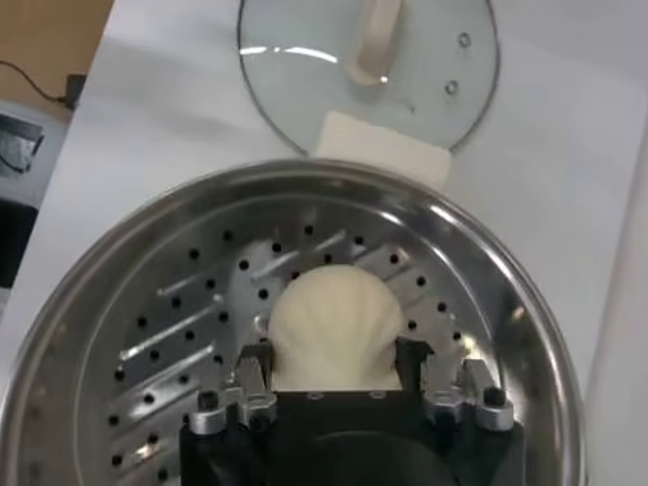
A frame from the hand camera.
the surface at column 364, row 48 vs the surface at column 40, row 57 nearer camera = The surface at column 364, row 48.
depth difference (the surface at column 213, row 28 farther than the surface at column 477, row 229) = 21.2 cm.
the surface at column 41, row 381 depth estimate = 21.5 cm.
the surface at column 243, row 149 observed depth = 44.1 cm.
